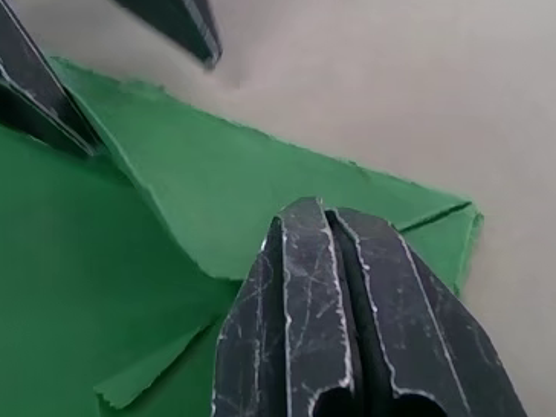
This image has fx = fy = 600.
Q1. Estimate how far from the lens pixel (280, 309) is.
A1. 6.7 centimeters

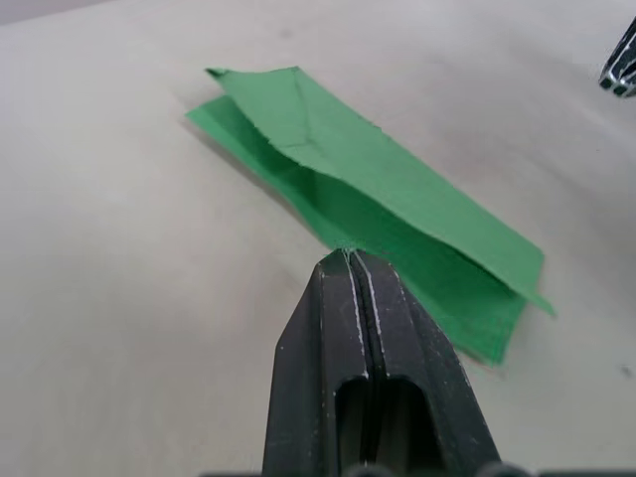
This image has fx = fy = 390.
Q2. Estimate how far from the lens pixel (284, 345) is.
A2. 6.8 centimeters

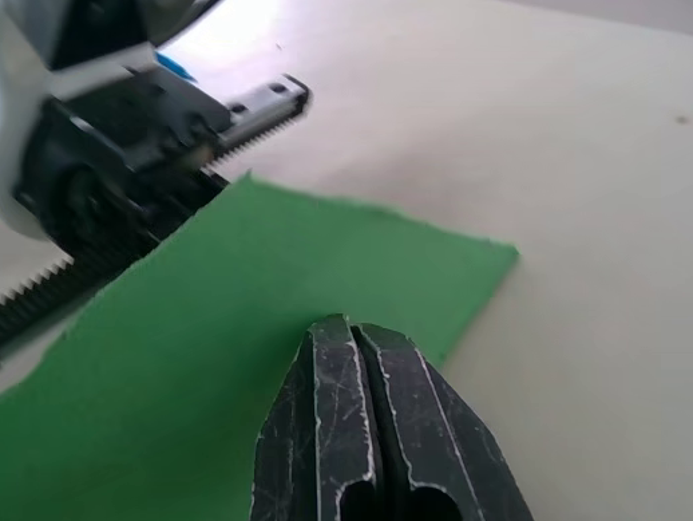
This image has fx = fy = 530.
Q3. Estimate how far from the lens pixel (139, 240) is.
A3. 13.9 centimeters

